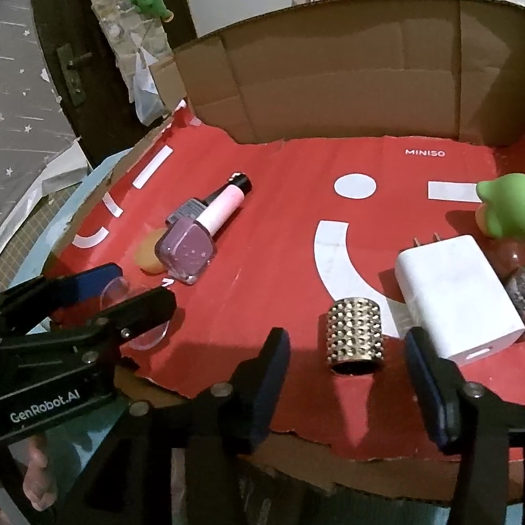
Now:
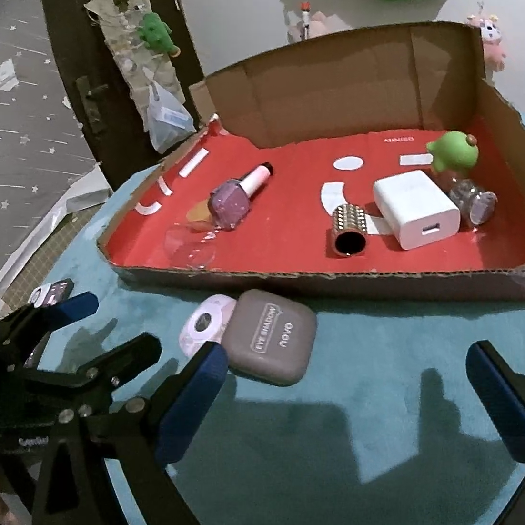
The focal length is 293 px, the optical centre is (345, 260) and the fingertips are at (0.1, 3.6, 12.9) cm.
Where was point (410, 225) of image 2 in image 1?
[454, 358]
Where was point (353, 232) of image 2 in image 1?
[363, 360]
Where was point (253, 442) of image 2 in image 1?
out of view
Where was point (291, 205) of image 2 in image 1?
[271, 256]
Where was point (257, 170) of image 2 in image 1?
[226, 192]
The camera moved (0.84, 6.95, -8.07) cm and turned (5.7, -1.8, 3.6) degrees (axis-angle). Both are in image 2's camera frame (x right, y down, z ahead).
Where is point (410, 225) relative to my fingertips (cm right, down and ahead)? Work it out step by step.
In image 1: (454, 358)
Lens distortion: large, but it has little effect on this depth
With the camera's turn undone = (454, 358) rotated by (-5.7, 1.8, -3.6) degrees = (476, 385)
Disparity in y = 385 − 225 = 160 px
Pixels from centre = 385 − 260 = 125 px
Depth = (focal length × move down − pixels from centre × move ahead) / disparity = (293 × 6.95 − 125 × (-8.07)) / 160 = (2036.35 − (-1008.75)) / 160 = 3045.1 / 160 = 19.0 cm
Right of the camera = (x − centre x) × depth / focal length = (410 − 345) × 19.0 / 293 = 4.2 cm
Down from the camera = (y − centre y) × depth / focal length = (225 − 260) × 19.0 / 293 = -2.3 cm
From the fingertips = (right, down, depth) − fingertips = (4.2, -2.3, 19.0) − (0.1, 3.6, 12.9) = (4.1, -5.9, 6.1) cm
Between the fingers? no
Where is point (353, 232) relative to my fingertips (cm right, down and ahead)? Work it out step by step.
In image 1: (363, 360)
Lens distortion: small
With the camera's turn undone = (363, 360) rotated by (-5.7, 1.8, -3.6) degrees = (381, 392)
Disparity in y = 392 − 232 = 160 px
Pixels from centre = 392 − 260 = 132 px
Depth = (focal length × move down − pixels from centre × move ahead) / disparity = (293 × 6.95 − 132 × (-8.07)) / 160 = (2036.35 − (-1065.24)) / 160 = 3101.59 / 160 = 19.4 cm
Right of the camera = (x − centre x) × depth / focal length = (353 − 345) × 19.4 / 293 = 0.5 cm
Down from the camera = (y − centre y) × depth / focal length = (232 − 260) × 19.4 / 293 = -1.9 cm
From the fingertips = (right, down, depth) − fingertips = (0.5, -1.9, 19.4) − (0.1, 3.6, 12.9) = (0.4, -5.5, 6.5) cm
Between the fingers? no
